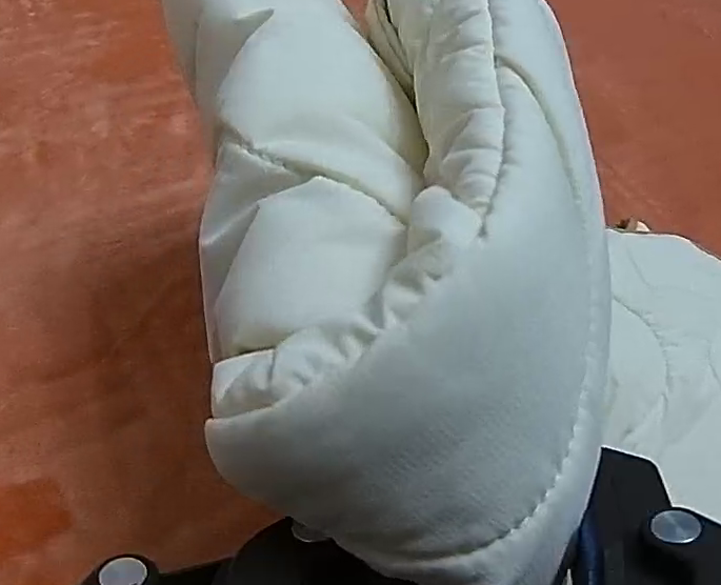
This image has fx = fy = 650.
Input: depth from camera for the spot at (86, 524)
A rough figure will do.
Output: approximately 0.24 meters
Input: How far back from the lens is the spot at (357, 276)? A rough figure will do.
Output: approximately 0.07 meters
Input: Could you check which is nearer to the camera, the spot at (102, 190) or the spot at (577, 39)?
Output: the spot at (102, 190)
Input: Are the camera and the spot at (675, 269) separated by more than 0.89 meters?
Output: no
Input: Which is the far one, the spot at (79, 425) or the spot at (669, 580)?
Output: the spot at (79, 425)
